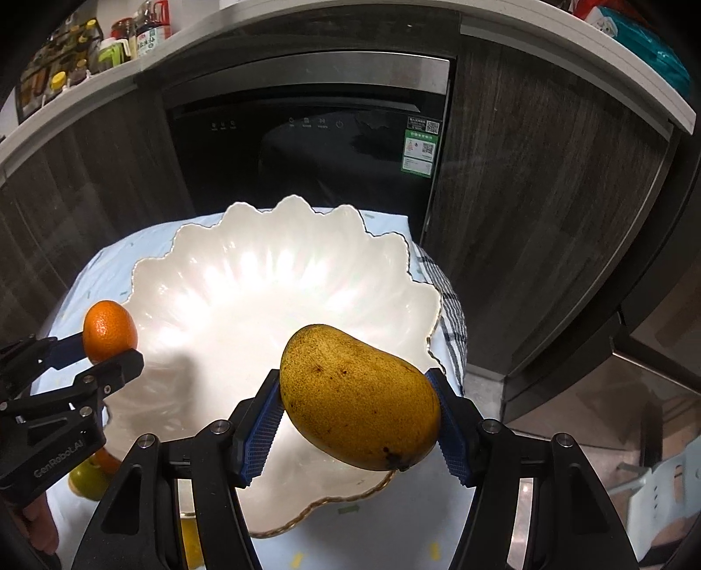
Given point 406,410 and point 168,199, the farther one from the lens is point 168,199.
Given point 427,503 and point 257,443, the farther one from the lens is point 427,503.
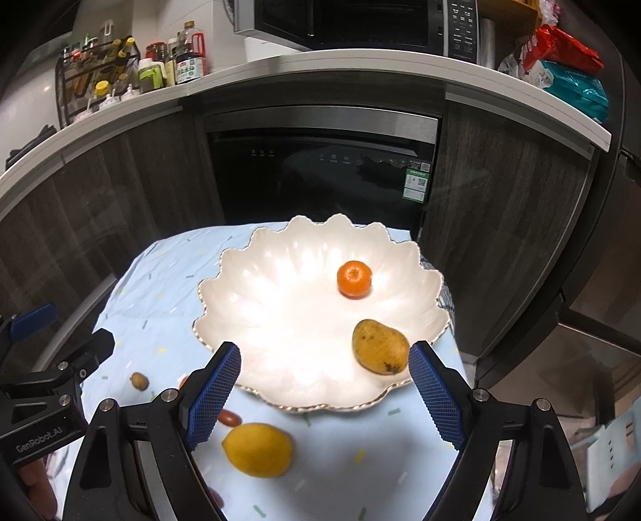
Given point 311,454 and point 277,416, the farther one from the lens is point 277,416.
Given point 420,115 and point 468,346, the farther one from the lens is point 468,346.
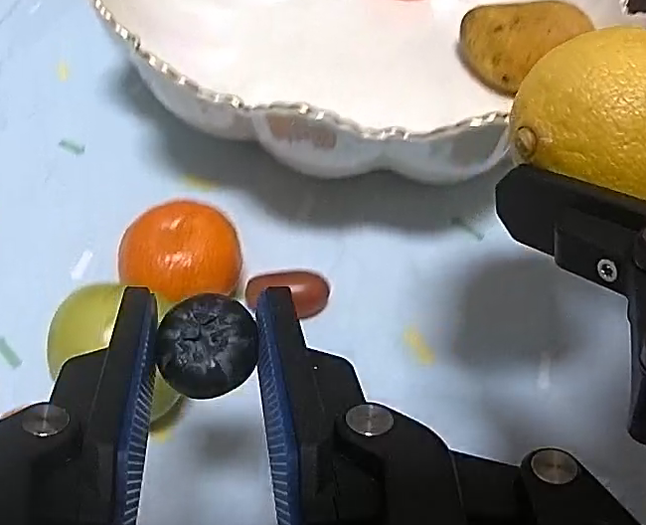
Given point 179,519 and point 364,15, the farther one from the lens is point 364,15.
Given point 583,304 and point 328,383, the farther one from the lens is point 583,304.
